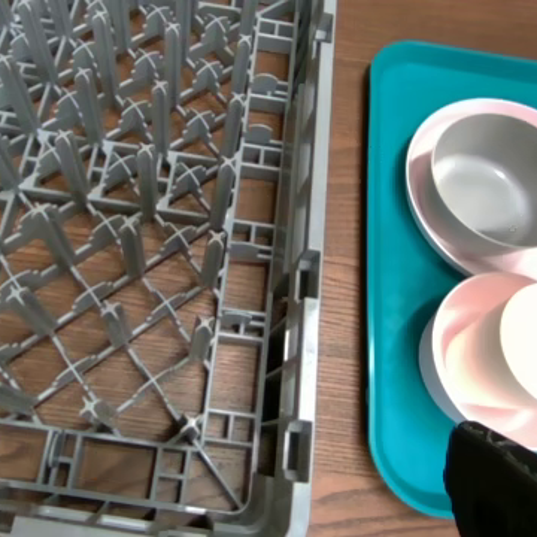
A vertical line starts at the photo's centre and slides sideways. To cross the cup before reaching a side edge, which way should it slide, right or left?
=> Right
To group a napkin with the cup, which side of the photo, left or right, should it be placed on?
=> Right
